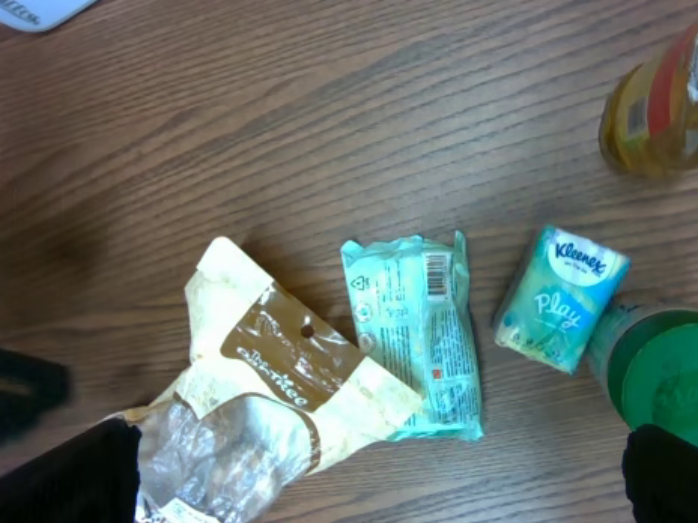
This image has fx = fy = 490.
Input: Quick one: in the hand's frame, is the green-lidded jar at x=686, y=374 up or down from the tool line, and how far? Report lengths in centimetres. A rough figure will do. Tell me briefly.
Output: Move the gripper 6 centimeters down.
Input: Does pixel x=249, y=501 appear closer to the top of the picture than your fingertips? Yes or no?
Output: No.
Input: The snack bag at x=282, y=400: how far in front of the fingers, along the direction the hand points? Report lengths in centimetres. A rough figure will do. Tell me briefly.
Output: Around 17 centimeters to go.
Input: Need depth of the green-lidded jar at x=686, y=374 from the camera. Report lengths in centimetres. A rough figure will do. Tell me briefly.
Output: Maybe 21 centimeters.
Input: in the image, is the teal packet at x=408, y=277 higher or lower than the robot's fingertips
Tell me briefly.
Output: The teal packet at x=408, y=277 is higher in the image.
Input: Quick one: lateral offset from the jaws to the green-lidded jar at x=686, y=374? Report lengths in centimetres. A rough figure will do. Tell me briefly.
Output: 13 centimeters to the right or so.
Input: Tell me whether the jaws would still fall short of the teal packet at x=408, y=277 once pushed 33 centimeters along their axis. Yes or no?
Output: No.
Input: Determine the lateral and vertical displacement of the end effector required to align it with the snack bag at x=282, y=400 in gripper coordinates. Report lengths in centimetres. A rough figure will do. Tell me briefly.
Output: Move 7 centimeters to the left and 13 centimeters down.
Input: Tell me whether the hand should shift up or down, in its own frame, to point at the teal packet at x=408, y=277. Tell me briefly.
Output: It's down in the gripper's frame.
